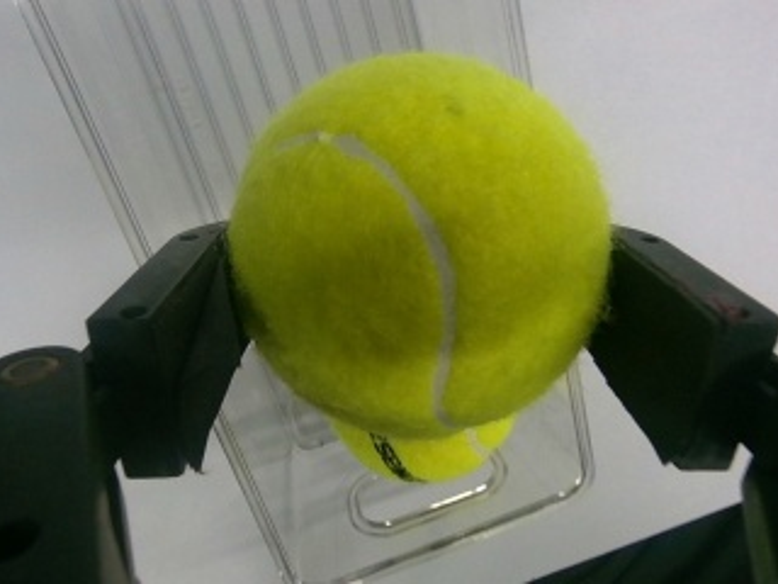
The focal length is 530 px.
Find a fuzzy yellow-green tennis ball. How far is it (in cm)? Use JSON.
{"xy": [419, 232], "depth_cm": 7.9}
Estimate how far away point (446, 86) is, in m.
0.08
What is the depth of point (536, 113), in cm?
8.7
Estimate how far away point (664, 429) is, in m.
0.09
